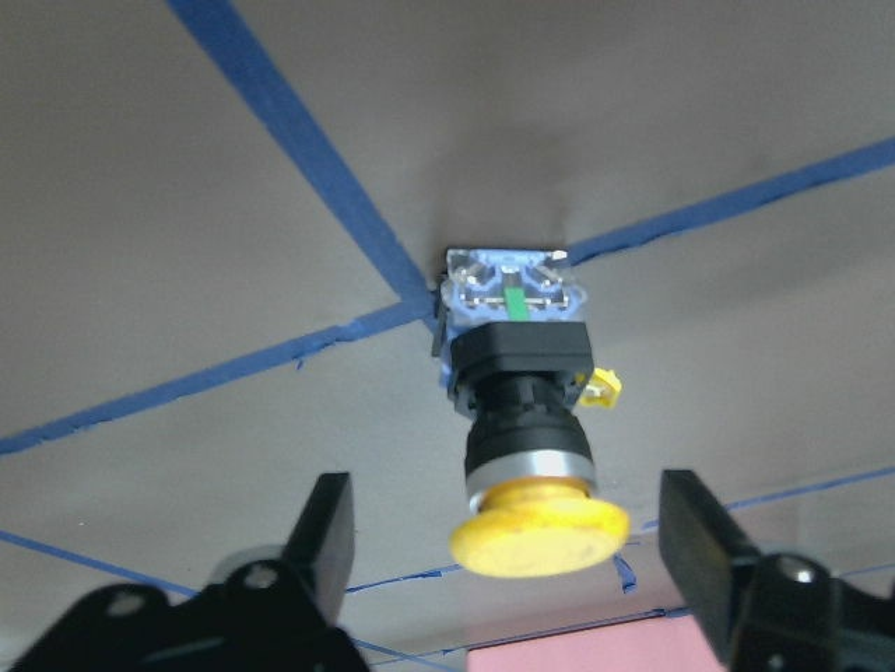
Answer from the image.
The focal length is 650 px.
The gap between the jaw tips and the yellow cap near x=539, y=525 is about 3 cm.
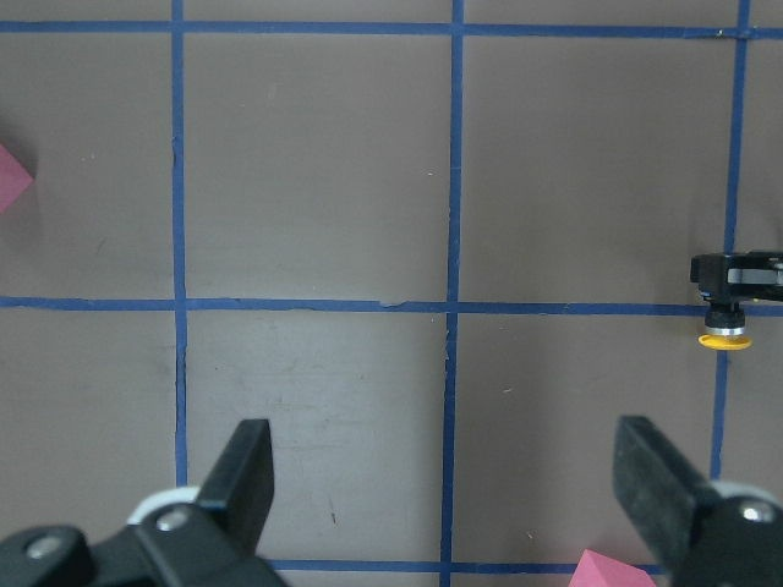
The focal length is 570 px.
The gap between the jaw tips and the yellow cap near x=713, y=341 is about 41 cm.
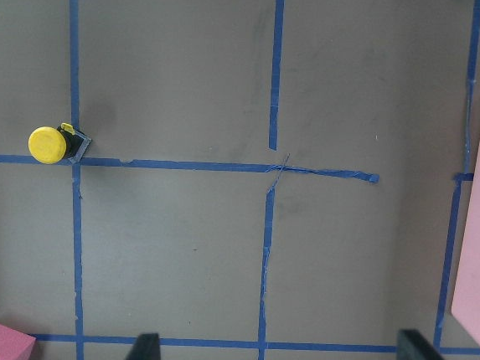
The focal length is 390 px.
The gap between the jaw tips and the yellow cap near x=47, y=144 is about 34 cm.
